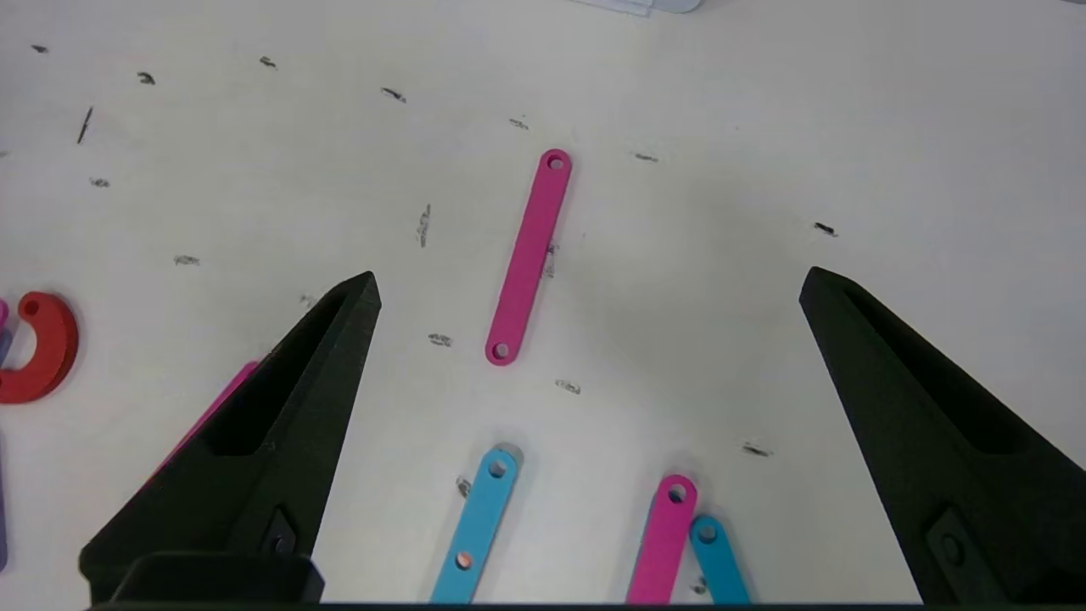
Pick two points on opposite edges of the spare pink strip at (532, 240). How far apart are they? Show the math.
Physical size ~ 12.9 cm
Opposite edges: (497, 365), (559, 149)
Size in the image = sqrt((559 - 497)**2 + (365 - 149)**2) = 225 px
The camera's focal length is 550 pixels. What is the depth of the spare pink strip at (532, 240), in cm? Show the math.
Distance = focal length * physical size / size in the image = 550 * 12.9 / 225 = 31.5 cm
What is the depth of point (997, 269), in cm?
29.2
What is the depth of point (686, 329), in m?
0.303
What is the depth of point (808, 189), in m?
0.308
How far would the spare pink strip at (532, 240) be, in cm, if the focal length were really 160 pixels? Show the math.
Distance = focal length * physical size / size in the image = 160 * 12.9 / 225 = 9.2 cm
